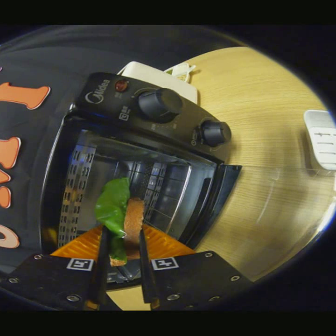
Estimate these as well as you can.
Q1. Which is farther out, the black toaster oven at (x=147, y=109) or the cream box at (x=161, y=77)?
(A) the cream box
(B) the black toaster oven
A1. A

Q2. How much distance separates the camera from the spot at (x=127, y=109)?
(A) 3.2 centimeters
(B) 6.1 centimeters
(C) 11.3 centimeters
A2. C

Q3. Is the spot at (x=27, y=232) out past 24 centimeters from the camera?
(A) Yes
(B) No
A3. A

